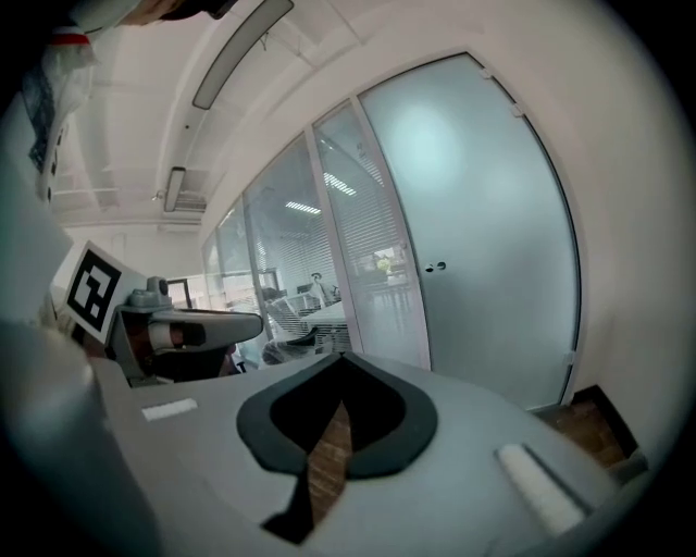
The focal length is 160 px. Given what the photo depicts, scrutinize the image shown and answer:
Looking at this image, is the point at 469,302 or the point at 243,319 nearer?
the point at 243,319

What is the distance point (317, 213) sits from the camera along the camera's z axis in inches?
41.89

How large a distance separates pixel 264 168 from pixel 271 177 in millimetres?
187

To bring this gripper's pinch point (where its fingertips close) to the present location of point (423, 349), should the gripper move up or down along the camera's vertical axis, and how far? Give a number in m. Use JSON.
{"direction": "down", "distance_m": 0.357}

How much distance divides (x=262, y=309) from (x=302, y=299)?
26.11 inches

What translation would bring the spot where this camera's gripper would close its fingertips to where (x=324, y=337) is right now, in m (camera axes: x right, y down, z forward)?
(-0.161, 0.423, 1.072)

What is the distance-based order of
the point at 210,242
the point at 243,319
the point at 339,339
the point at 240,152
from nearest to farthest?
the point at 243,319
the point at 339,339
the point at 240,152
the point at 210,242

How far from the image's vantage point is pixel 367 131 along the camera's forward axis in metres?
0.805

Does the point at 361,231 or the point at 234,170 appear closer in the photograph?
the point at 361,231

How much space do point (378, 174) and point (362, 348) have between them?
3.432ft

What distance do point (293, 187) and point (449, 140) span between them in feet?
3.559

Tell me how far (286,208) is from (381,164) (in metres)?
0.793

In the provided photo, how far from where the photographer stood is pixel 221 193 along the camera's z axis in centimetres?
190.6

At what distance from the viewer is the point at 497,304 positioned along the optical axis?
23.91 inches

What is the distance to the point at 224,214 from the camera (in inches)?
73.57

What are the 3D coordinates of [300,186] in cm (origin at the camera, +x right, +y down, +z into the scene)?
(-34.5, -65.4, 111.5)

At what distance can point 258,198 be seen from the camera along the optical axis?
4.638 feet

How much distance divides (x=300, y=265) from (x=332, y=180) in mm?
643

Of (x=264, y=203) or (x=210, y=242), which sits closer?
(x=264, y=203)

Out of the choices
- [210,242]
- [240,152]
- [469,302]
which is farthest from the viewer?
[210,242]

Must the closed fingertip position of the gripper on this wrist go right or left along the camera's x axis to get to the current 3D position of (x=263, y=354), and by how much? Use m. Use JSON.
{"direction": "left", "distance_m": 0.364}

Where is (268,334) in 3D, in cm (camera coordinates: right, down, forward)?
(-84.2, 64.2, 159.8)

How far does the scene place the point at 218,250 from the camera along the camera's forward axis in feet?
6.896

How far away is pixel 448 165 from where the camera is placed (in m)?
0.645

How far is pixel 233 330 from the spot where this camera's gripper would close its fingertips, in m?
0.097

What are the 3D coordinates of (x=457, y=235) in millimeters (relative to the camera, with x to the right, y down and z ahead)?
(520, -184, 681)

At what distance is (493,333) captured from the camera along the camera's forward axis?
2.042ft
